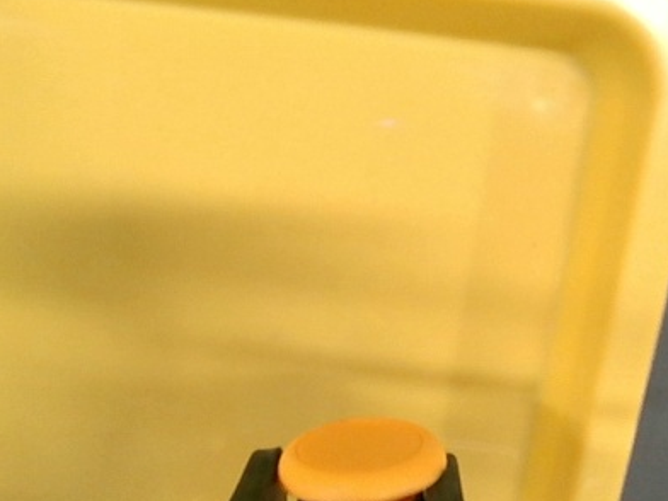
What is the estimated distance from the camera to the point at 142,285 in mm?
228

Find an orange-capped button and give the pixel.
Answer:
(363,472)

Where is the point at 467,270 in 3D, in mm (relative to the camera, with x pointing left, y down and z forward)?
(-45, 7, 217)

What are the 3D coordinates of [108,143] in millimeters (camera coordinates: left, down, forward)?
(72, -34, 219)

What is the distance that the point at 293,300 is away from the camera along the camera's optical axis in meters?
0.225

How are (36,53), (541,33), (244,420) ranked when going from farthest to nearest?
(244,420) > (36,53) > (541,33)

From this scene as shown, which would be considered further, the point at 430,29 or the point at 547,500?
the point at 547,500

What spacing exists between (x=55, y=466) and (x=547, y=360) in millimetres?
182

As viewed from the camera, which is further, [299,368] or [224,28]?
[299,368]

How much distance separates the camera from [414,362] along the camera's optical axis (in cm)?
22.6

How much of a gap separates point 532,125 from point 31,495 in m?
0.223

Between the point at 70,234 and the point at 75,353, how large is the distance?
0.140 ft

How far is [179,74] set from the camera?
0.212 m

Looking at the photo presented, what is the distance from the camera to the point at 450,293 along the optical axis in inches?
8.65

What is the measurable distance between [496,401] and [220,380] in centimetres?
9.7

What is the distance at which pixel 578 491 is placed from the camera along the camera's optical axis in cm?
20.9

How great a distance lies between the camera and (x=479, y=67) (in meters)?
0.204

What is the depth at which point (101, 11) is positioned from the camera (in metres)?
0.210
